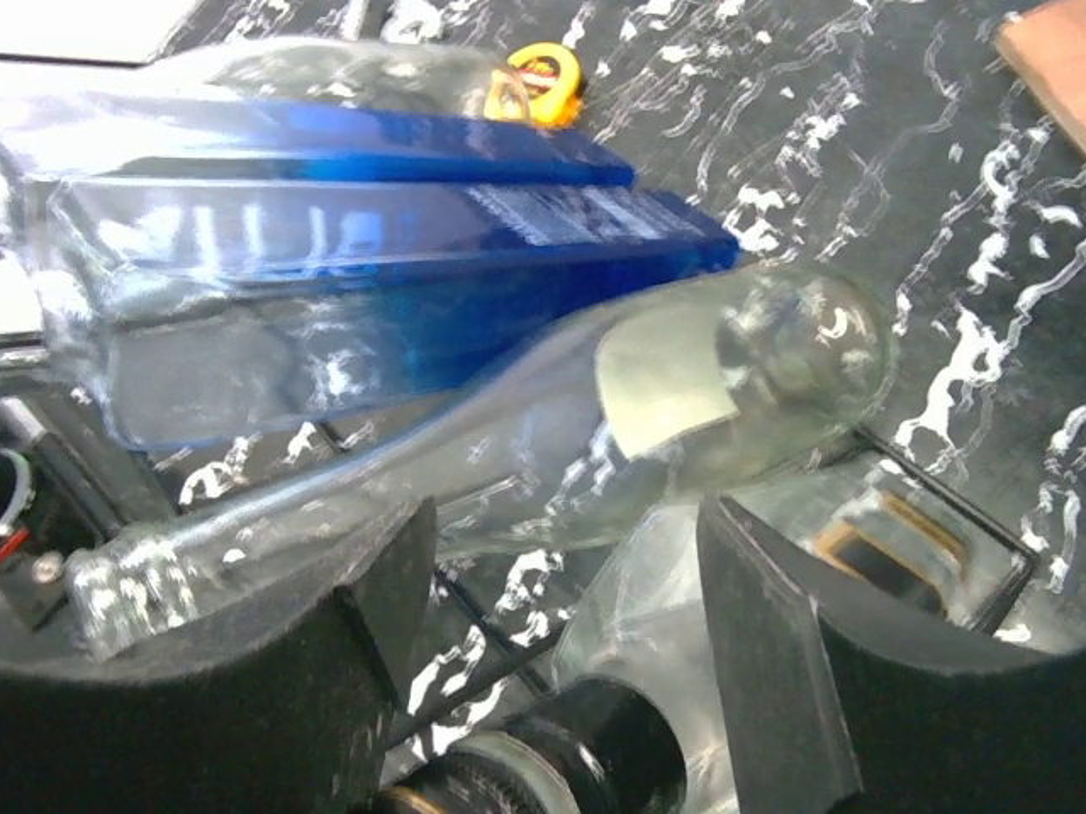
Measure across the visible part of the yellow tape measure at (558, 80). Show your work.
Actual span ≈ 3.6 cm
Edges: (528, 94), (581, 71)
Apparent span = √((581 - 528)² + (94 - 71)²) = 58 px
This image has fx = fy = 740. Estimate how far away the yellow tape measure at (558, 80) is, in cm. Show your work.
Depth = focal length · actual span / apparent span = 740 · 3.6 / 58 = 45.9 cm
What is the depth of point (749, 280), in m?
0.28
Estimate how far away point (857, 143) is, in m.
0.41
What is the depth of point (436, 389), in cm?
27.2
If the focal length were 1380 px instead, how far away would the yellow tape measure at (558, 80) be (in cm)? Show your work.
Depth = focal length · actual span / apparent span = 1380 · 3.6 / 58 = 85.7 cm
